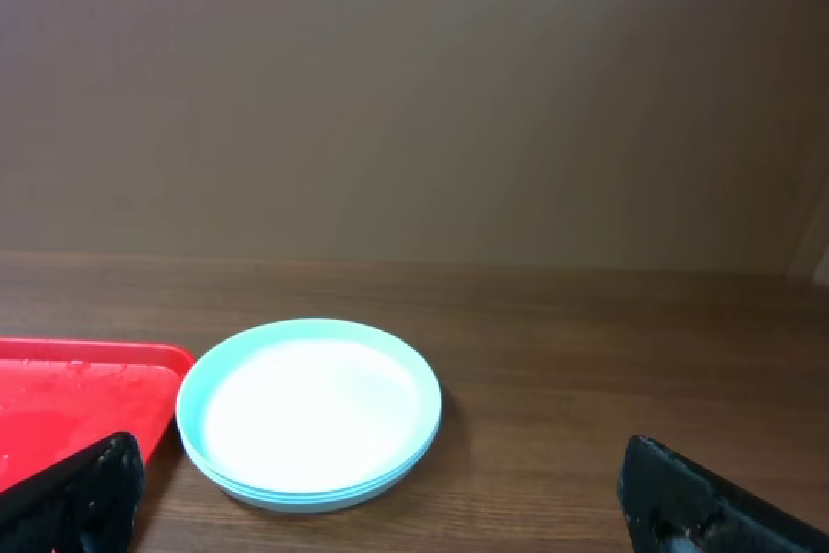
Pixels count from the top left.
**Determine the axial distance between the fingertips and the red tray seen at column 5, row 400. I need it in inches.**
Approximately 8.8 inches

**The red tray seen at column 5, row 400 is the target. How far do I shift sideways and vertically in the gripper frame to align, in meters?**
Left 0.284 meters / down 0.169 meters

